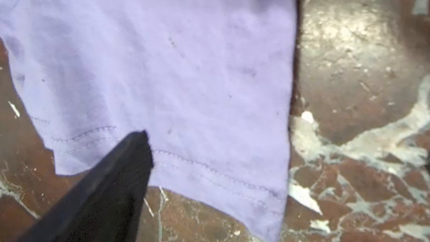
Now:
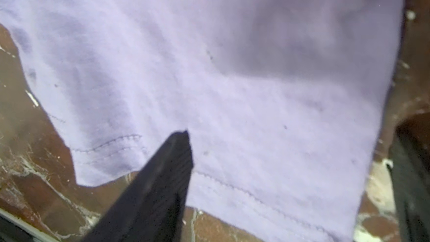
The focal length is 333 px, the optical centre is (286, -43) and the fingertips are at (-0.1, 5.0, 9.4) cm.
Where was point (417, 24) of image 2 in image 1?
[308, 0]
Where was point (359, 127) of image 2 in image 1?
[279, 83]
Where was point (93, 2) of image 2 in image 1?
[79, 6]
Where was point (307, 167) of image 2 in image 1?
[249, 129]
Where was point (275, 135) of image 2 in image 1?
[223, 104]
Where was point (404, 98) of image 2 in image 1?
[308, 58]
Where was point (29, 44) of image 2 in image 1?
[21, 49]
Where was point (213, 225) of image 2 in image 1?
[177, 210]
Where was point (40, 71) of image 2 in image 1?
[29, 72]
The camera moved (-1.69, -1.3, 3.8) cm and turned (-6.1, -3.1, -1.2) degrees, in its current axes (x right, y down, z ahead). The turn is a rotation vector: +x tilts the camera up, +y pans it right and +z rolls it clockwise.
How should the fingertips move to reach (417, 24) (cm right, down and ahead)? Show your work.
Same point in image 1: (308, 0)
Lens distortion: small
Without the rotation = (308, 0) rotated by (6.1, 3.1, 1.2) degrees = (325, -35)
Disparity in x = 325 - 417 = -92 px
Pixels from centre = 325 - 286 = 39 px
Depth = (focal length * move right - pixels from centre * move ahead) / disparity = (333 * (-1.69) - 39 * 3.8) / (-92) = (-562.77 - 148.2) / (-92) = -710.97 / (-92) = 7.7 cm
Right of the camera = (x - centre x) * depth / focal length = (417 - 286) * 7.7 / 333 = 3.0 cm
Down from the camera = (y - centre y) * depth / focal length = (24 - (-43)) * 7.7 / 333 = 1.5 cm
From the fingertips = (right, down, depth) - fingertips = (3.0, 1.5, 7.7) - (-0.1, 5.0, 9.4) = (3.1, -3.5, -1.7) cm
Would the fingertips close on that exact spot? no
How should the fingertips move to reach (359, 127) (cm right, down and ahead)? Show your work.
Same point in image 1: (279, 83)
Lens distortion: small
Without the rotation = (279, 83) rotated by (6.1, 3.1, 1.2) degrees = (295, 44)
Disparity in y = 44 - 127 = -83 px
Pixels from centre = 44 - (-43) = 87 px
Depth = (focal length * move down - pixels from centre * move ahead) / disparity = (333 * (-1.3) - 87 * 3.8) / (-83) = (-432.9 - 330.6) / (-83) = -763.5 / (-83) = 9.2 cm
Right of the camera ~ 2.0 cm
Down from the camera ~ 4.4 cm
From the fingertips = (right, down, depth) - fingertips = (2.0, 4.4, 9.2) - (-0.1, 5.0, 9.4) = (2.1, -0.6, -0.2) cm
Would the fingertips close on that exact spot? maybe
